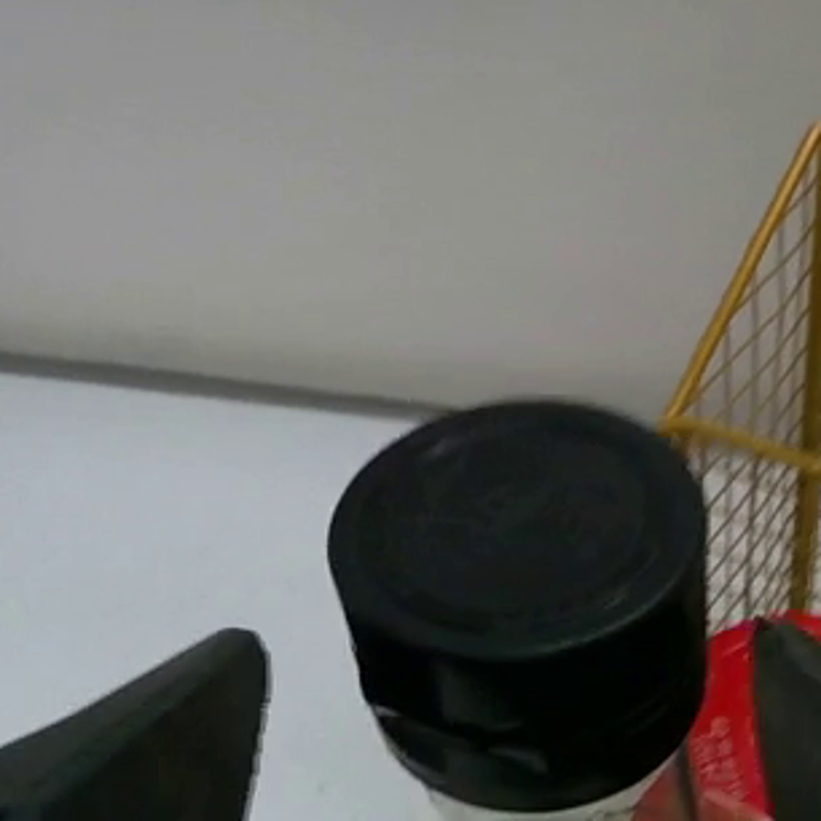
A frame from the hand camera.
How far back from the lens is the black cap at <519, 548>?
About 80 millimetres.

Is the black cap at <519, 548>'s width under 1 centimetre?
No.

